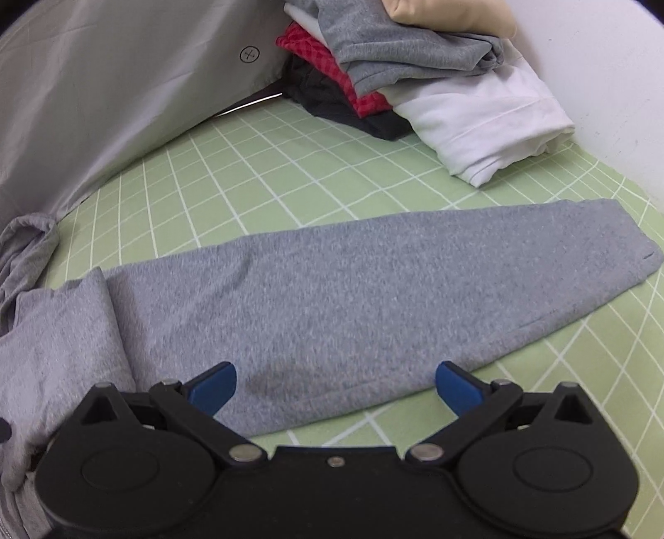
The distance separating the surface at (x=577, y=280) and the surface at (x=350, y=45) is roughly 269 millimetres.
The image puts the surface at (x=91, y=415) at a depth of 61 millimetres.
The distance from the camera to the surface at (x=350, y=45) is 212 millimetres.
The vector from the surface at (x=376, y=412) to the surface at (x=394, y=235) has a length of 122 millimetres.
In camera coordinates, the surface at (x=290, y=365) has a depth of 166 millimetres.
Seen from the camera, the surface at (x=376, y=412) lies at a depth of 150 millimetres.
In the real scene, the surface at (x=244, y=81) and the surface at (x=91, y=415) are separated by 452 millimetres, point to point.
In this image, the depth of the surface at (x=394, y=235) is roughly 216 millimetres.
